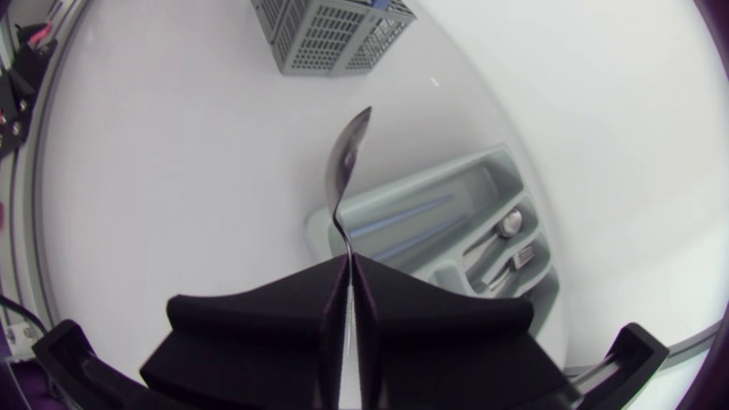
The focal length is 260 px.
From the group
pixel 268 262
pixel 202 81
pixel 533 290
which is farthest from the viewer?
pixel 533 290

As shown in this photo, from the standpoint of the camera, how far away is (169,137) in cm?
19.5

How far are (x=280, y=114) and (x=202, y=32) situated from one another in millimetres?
178

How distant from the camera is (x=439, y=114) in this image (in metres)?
0.411

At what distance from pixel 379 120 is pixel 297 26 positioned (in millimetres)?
161

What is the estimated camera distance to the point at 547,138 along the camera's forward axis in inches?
20.60

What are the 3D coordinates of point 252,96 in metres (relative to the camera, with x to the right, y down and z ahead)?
(-0.111, -0.105, 0.254)

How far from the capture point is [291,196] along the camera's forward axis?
0.235 m

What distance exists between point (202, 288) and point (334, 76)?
0.293m

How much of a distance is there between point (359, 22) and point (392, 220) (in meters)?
0.219

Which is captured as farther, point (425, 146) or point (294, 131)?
point (425, 146)

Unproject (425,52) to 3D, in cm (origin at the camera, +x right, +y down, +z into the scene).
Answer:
(15.8, -30.7, 49.8)

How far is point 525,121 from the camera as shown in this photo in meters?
0.560

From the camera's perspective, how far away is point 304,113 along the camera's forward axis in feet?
0.913

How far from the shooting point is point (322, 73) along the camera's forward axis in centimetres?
30.6

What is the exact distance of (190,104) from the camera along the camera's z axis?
8.51 inches

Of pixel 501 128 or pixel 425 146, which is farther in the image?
pixel 501 128
